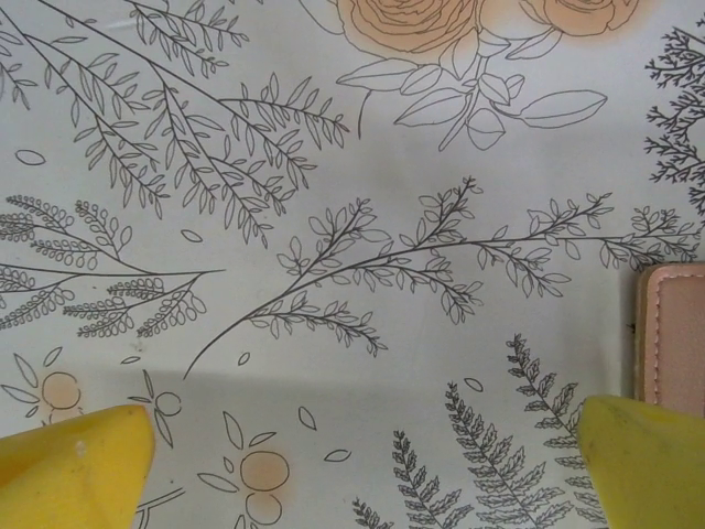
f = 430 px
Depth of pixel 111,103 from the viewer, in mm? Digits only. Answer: 109
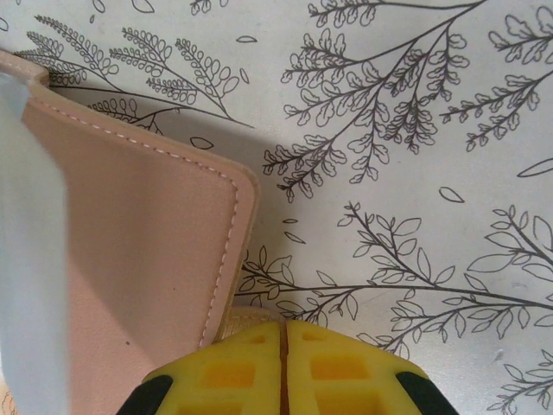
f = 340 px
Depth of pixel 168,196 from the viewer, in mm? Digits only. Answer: 82
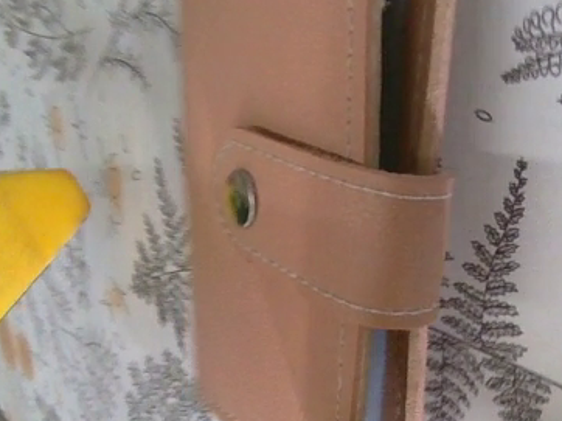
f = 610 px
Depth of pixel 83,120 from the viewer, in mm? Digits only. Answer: 235
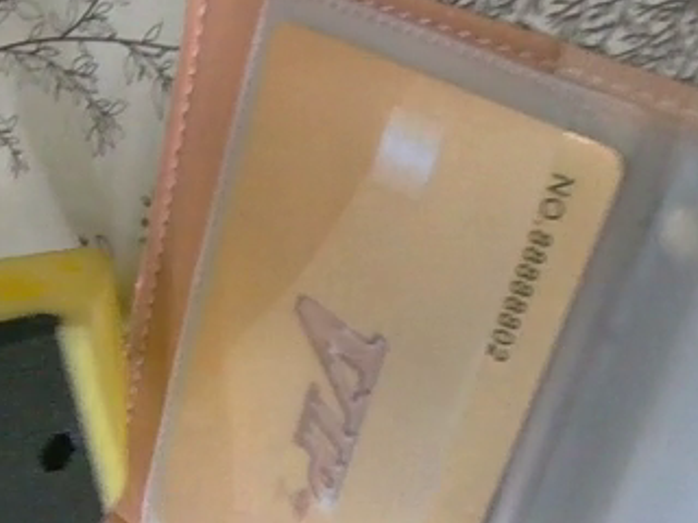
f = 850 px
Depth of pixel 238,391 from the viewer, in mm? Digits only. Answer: 143
